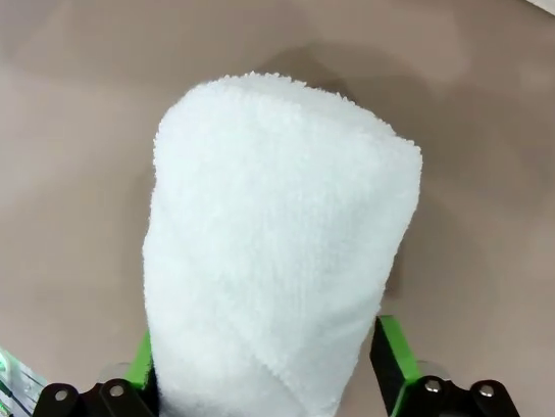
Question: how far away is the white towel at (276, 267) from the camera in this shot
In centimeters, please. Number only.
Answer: 8.7

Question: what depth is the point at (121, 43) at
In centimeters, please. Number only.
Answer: 15.7

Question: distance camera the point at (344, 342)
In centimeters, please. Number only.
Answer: 9.8

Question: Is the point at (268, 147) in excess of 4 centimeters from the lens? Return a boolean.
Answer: True

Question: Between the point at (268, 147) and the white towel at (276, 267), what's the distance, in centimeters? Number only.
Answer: 2.8

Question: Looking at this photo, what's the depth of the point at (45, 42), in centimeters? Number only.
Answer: 16.8

